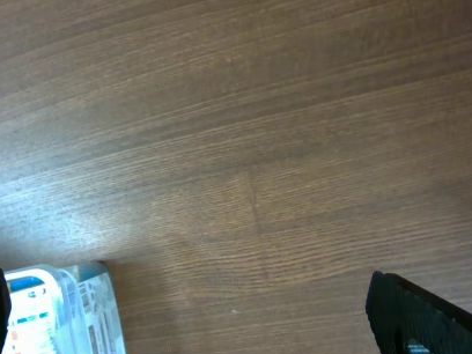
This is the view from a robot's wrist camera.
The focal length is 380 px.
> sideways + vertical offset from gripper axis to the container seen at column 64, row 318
9.8 centimeters to the left, 15.2 centimeters down
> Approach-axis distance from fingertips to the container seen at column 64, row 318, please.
approx. 12.4 centimeters
